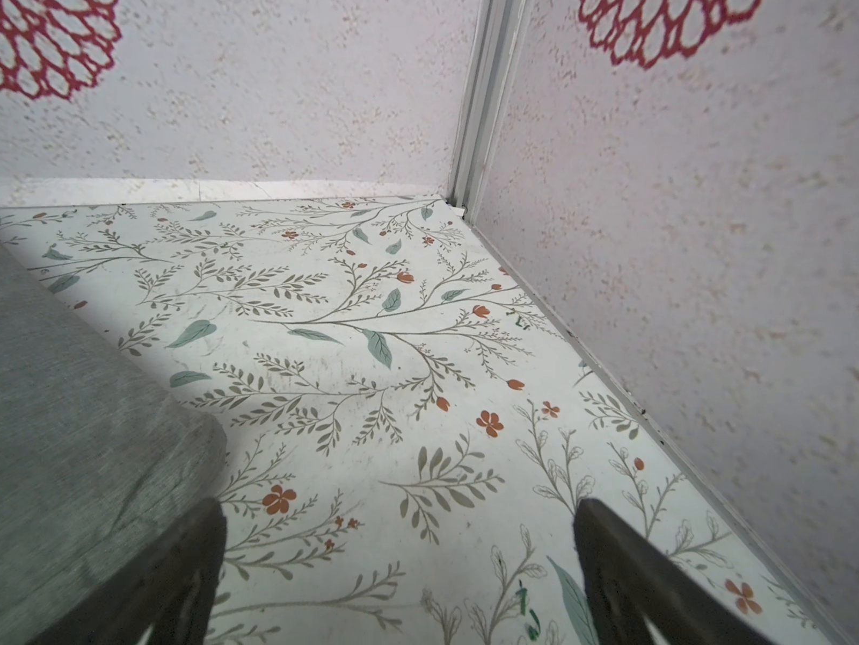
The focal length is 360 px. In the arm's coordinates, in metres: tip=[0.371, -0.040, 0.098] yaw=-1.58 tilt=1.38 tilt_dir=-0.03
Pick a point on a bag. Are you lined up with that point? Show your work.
Bag: at (2, 390)
Going straight down, the gripper lands at: (385, 630)
Gap right in the picture ~ -0.181 m
Gap up in the picture ~ 0.064 m
Picture right, in the arm's axes = (cos(yaw), sin(yaw)) = (cos(-1.58), sin(-1.58)) = (-0.009, -1.000)
Picture up, in the arm's axes = (-sin(yaw), cos(yaw)) = (1.000, -0.009)
Move = gap right * picture right + gap up * picture up = -0.181 * (-0.009, -1.000) + 0.064 * (1.000, -0.009) = (0.066, 0.180) m
Target = tip + move = (0.371, -0.040) + (0.066, 0.180) = (0.437, 0.140) m
Length of the move = sqrt(0.066**2 + 0.180**2) = 0.192 m
Lined up (within 0.02 m)? 0.192 >= 0.02, so no
